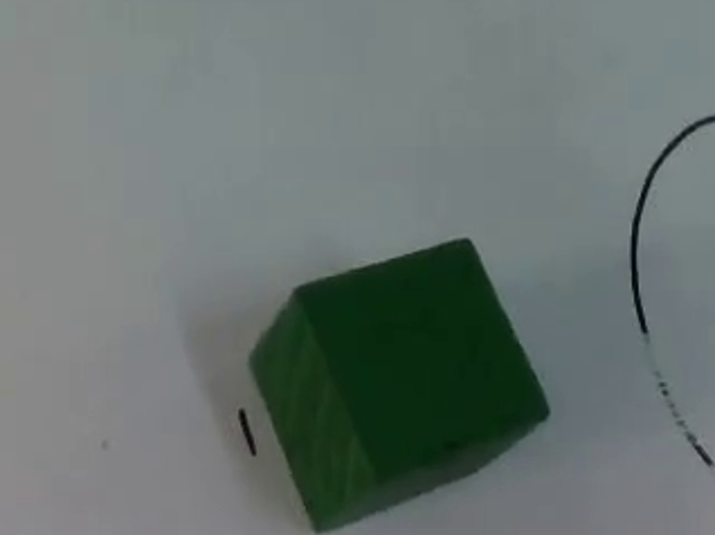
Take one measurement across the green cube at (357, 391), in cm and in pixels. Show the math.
Physical size ~ 6.6 cm
Edge pixels: (272, 427), (511, 327)
Size in the image = sqrt((511 - 272)**2 + (427 - 327)**2) = 259 px
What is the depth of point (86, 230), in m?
0.368
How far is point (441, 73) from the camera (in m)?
0.439
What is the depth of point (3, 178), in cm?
36.8
